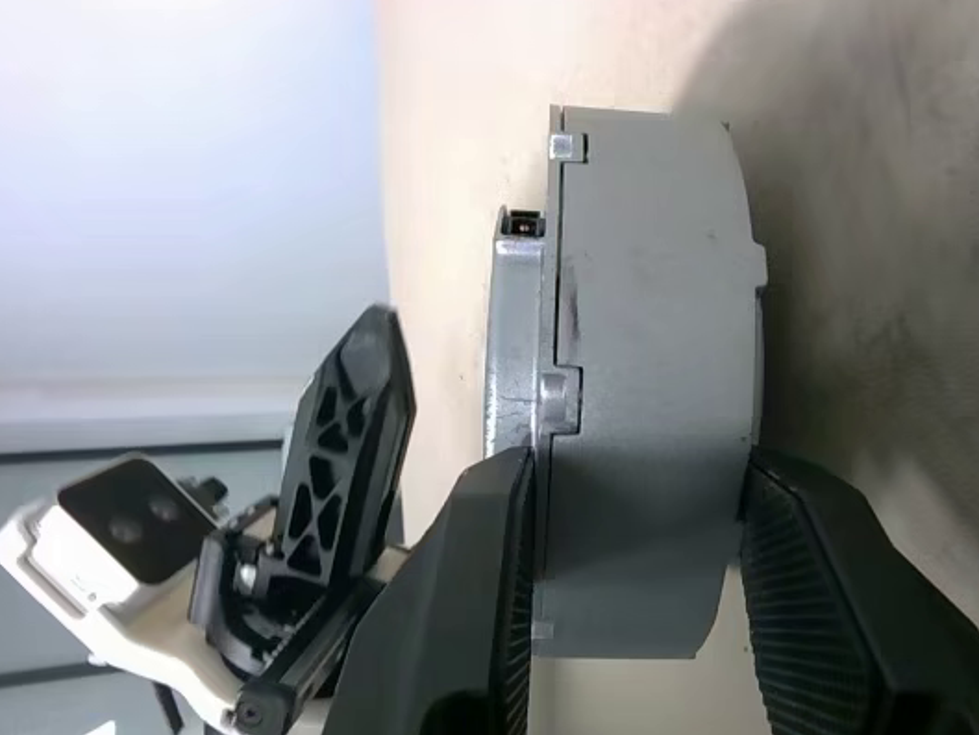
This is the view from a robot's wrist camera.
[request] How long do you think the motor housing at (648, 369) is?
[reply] 7.5 centimetres, roughly.
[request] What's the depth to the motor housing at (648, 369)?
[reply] I'd estimate 8.5 centimetres.
